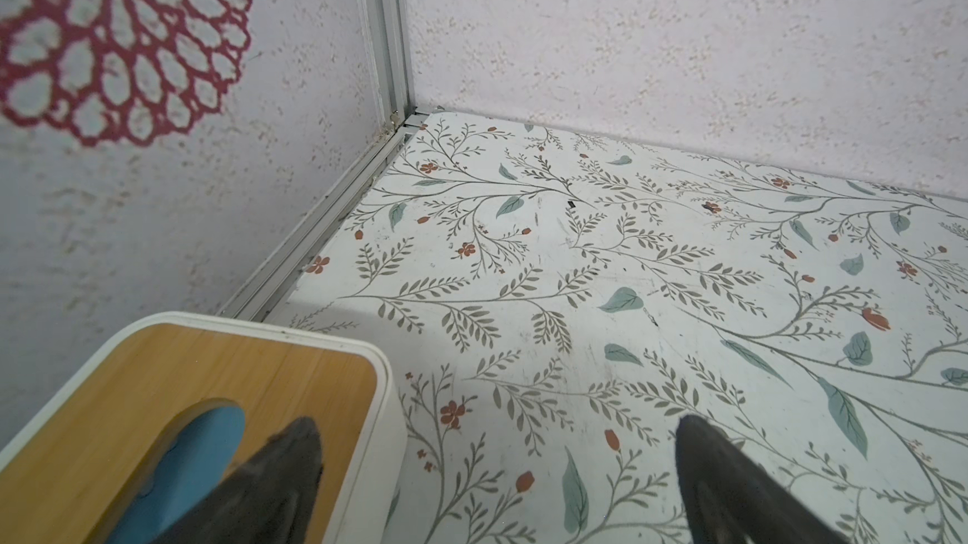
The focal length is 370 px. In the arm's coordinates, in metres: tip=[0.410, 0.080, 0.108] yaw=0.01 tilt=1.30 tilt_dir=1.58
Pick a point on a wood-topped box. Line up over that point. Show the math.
Wood-topped box: at (261, 355)
Spot straight below the gripper: (495, 538)
Error right in the picture ≈ -0.099 m
Error up in the picture ≈ 0.048 m
Picture right, in the arm's axes = (cos(yaw), sin(yaw)) = (cos(0.01), sin(0.01)) = (1.000, 0.010)
Picture up, in the arm's axes = (-sin(yaw), cos(yaw)) = (-0.010, 1.000)
Move = error right × picture right + error up × picture up = -0.099 × (1.000, 0.010) + 0.048 × (-0.010, 1.000) = (-0.099, 0.047) m
Target = tip + move = (0.410, 0.080) + (-0.099, 0.047) = (0.311, 0.127) m
Length of the move = √((-0.099)² + 0.047²) = 0.110 m
Lined up already (within 0.02 m)? 0.110 ≥ 0.02, so no
